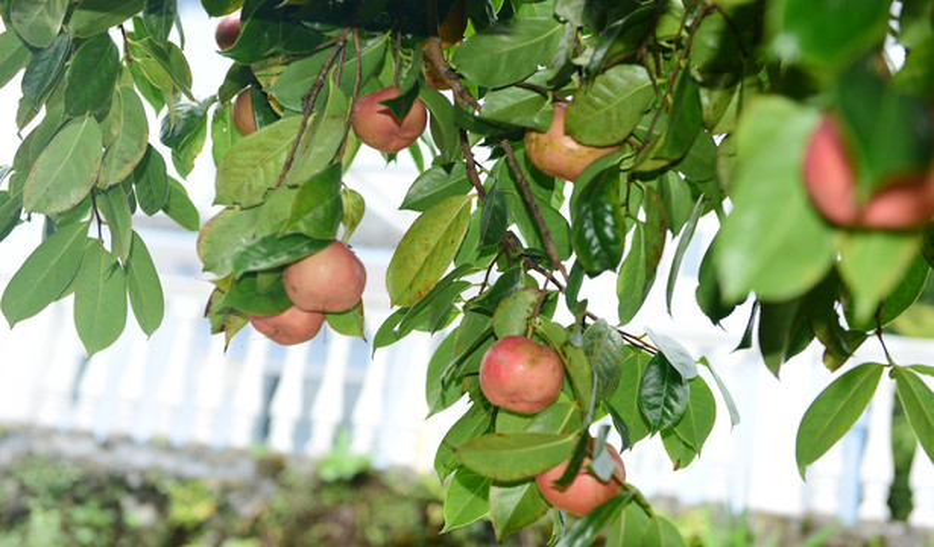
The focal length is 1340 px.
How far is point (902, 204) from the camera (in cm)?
69.1
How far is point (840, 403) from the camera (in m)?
1.317
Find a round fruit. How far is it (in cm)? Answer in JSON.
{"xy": [831, 175], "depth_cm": 69.8}
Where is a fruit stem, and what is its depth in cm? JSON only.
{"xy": [310, 104], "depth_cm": 124.1}
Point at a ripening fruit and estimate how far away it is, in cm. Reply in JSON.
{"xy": [561, 149], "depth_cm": 121.3}
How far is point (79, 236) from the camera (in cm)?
147.5
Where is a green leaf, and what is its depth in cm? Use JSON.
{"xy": [772, 208], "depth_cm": 71.1}
